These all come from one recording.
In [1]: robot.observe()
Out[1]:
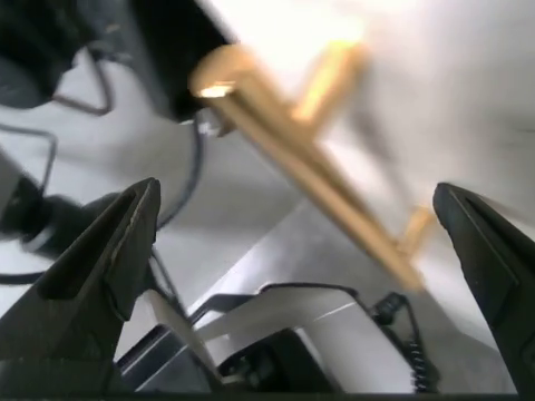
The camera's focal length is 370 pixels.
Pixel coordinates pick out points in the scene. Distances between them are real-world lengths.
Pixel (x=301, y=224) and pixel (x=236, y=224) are 16.8 centimetres apart.
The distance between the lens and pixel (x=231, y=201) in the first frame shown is 81.9 centimetres.
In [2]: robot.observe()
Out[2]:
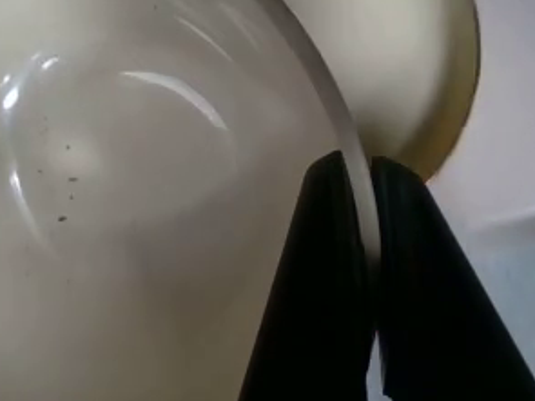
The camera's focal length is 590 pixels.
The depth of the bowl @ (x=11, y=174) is 19.0 centimetres.
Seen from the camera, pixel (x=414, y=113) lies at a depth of 24.1 centimetres.
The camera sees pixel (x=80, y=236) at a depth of 19.1 centimetres.
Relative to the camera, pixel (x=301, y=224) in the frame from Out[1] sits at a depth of 91.4 centimetres.
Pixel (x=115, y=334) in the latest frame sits 19.0 centimetres from the camera.
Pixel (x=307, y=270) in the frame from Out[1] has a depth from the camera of 85.1 centimetres.
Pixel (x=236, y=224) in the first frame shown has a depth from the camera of 85.6 centimetres.
